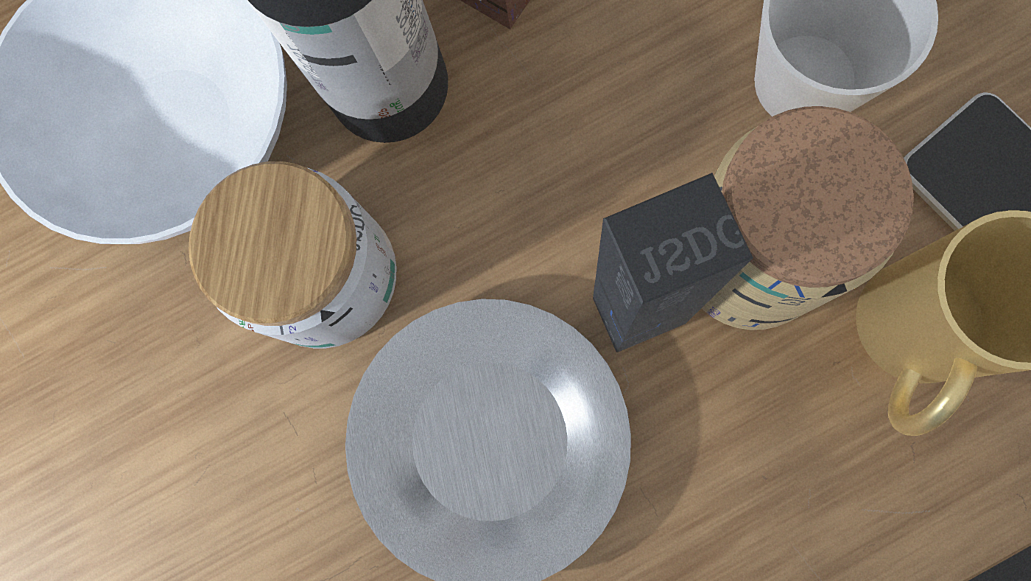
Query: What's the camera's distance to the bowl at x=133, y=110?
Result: 52.4cm.
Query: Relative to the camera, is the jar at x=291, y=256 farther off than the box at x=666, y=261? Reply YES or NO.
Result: YES.
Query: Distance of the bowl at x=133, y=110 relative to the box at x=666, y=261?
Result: 38.7cm.
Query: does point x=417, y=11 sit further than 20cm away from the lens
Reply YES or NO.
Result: YES.
